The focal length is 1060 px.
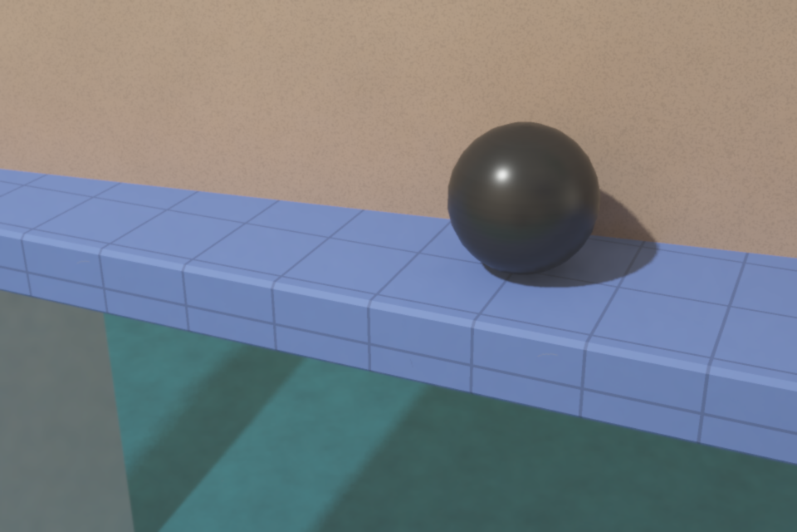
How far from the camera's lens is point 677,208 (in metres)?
0.421

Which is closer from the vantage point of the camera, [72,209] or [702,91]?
[702,91]

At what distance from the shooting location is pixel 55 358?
114.6 cm

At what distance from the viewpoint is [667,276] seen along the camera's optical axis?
401mm

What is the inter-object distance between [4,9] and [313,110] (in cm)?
15.2

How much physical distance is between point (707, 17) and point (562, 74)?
0.058 metres

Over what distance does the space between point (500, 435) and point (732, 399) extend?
1275 millimetres

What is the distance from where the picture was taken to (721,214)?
0.417 metres

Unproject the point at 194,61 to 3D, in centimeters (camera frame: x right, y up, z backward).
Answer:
(-8.8, 8.9, -46.0)

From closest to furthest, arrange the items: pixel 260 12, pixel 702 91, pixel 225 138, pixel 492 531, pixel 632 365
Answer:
pixel 632 365 → pixel 702 91 → pixel 260 12 → pixel 225 138 → pixel 492 531

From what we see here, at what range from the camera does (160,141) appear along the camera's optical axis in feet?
1.582

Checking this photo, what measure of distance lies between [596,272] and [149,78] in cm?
21.5

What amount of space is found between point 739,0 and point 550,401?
0.523 ft

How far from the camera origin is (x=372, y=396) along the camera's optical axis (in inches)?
66.86

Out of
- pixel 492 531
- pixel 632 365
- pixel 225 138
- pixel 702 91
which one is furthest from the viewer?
pixel 492 531

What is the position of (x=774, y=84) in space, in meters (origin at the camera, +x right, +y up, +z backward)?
(0.139, 0.067, -0.391)

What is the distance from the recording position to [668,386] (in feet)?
1.138

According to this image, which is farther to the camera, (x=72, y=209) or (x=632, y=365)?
(x=72, y=209)

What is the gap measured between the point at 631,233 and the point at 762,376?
0.360 ft

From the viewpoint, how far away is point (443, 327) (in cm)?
37.4

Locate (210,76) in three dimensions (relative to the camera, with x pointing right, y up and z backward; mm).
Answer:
(-82, 82, -461)

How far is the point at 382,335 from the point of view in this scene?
1.267 ft

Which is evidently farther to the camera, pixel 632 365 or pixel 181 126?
pixel 181 126
